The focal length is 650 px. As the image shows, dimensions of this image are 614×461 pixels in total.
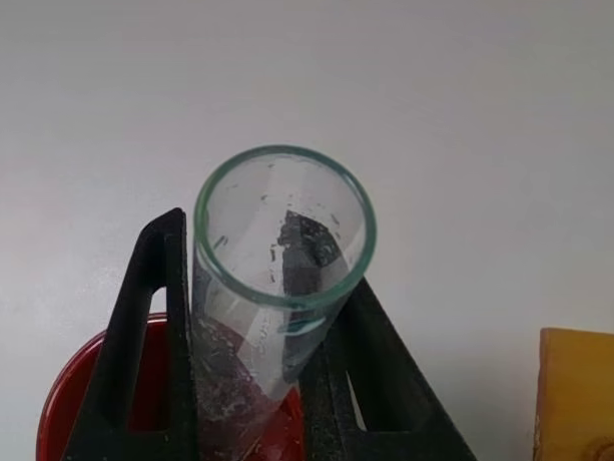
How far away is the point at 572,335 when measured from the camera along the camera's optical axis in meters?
0.256

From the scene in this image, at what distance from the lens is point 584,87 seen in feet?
0.941

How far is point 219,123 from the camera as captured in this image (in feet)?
0.970

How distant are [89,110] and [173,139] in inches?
1.84

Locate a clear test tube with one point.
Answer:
[246,340]

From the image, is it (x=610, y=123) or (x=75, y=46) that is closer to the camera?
(x=610, y=123)

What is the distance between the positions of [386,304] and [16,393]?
0.169 metres

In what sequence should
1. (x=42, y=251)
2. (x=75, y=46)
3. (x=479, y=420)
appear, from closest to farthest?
(x=479, y=420), (x=42, y=251), (x=75, y=46)

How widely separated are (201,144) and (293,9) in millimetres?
75

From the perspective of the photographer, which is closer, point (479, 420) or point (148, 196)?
point (479, 420)

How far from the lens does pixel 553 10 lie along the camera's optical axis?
0.294m

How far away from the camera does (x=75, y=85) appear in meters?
0.306

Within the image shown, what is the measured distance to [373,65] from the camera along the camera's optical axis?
0.296 meters

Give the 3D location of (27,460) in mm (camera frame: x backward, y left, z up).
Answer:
(-269, 124, -103)

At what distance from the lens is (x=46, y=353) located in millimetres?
279

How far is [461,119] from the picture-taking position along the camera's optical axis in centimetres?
28.8

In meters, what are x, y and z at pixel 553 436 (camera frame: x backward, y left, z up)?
(-0.248, -0.086, -0.074)

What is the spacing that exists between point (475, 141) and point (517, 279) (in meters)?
0.059
